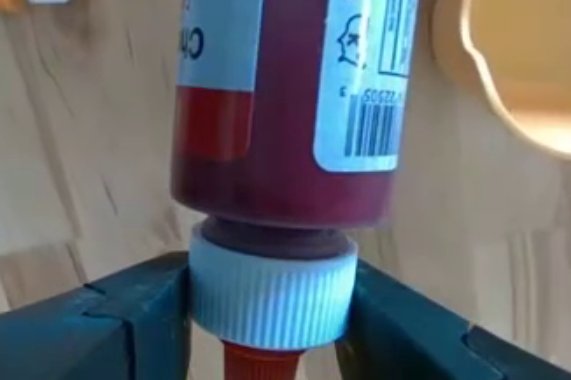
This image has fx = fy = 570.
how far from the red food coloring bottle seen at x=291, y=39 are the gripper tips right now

approximately 5 centimetres

